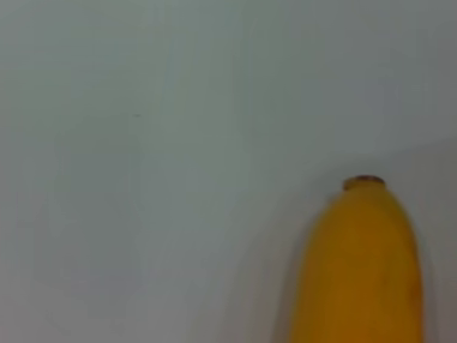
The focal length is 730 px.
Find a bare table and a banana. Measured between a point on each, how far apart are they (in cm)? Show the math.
Bare table: at (4, 168), depth ~ 31.2 cm
Banana: at (361, 289), depth ~ 24.9 cm
Gap across the image ~ 13.7 cm
Depth gap = 31.2 - 24.9 = 6.3 cm
Distance = sqrt(gap across the image**2 + depth gap**2) = sqrt(13.7**2 + 6.3**2) = 15.1 cm
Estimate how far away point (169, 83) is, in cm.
34.6
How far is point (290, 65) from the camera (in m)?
0.356
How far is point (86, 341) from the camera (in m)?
0.266
